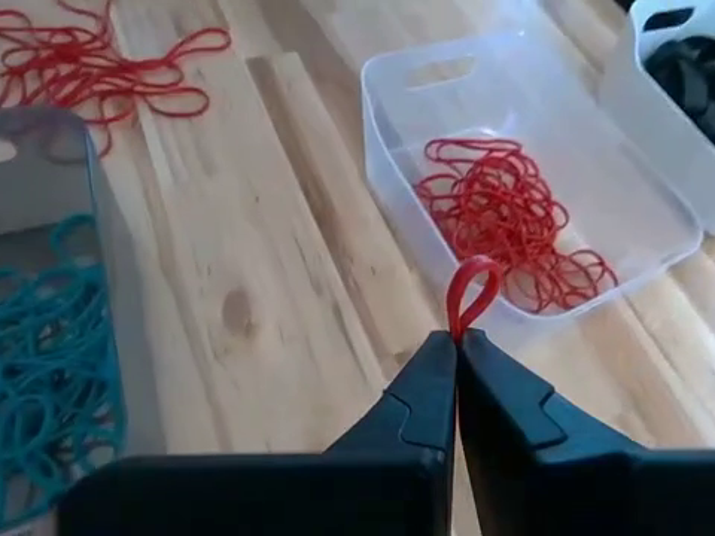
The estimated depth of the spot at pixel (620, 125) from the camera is 394 millimetres.
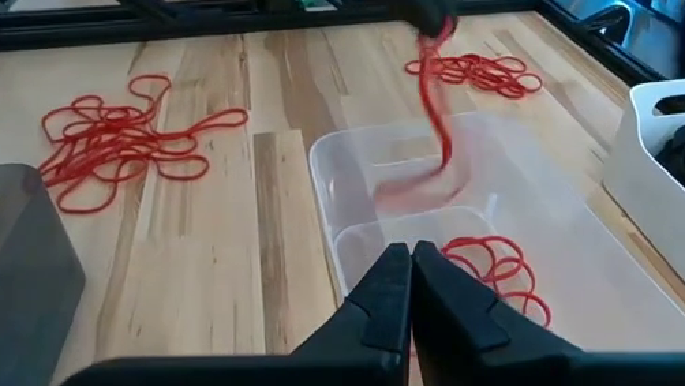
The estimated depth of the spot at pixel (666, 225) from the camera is 287 millimetres.
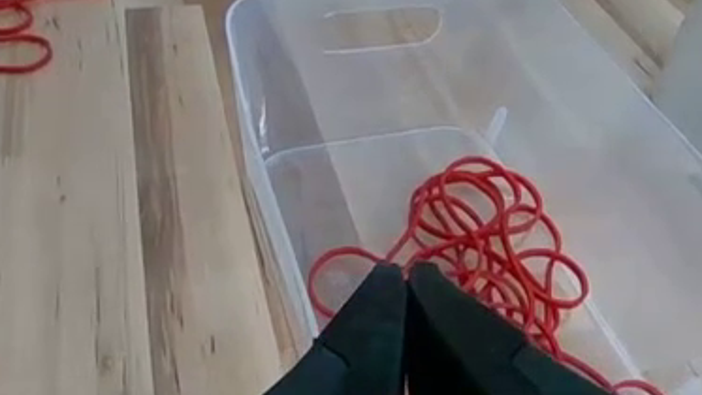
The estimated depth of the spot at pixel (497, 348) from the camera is 71 millimetres.
